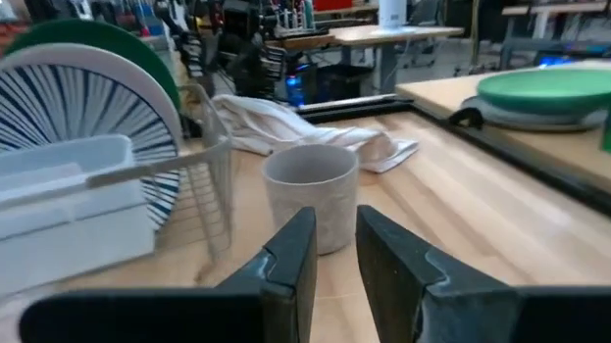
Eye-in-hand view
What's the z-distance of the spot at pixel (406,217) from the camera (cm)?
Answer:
approximately 38.6 centimeters
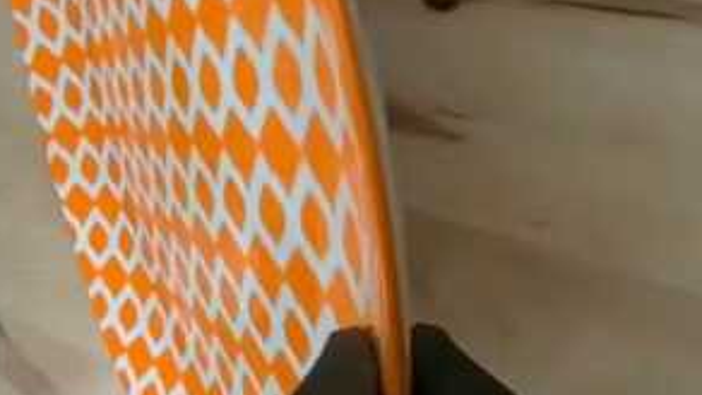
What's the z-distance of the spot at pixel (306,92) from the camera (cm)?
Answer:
approximately 12.7 centimeters
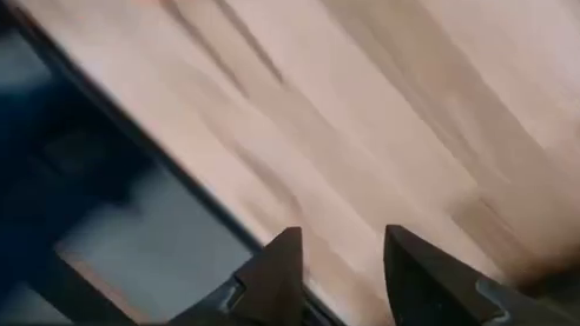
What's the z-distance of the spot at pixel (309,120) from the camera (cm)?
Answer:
approximately 28.1 centimeters
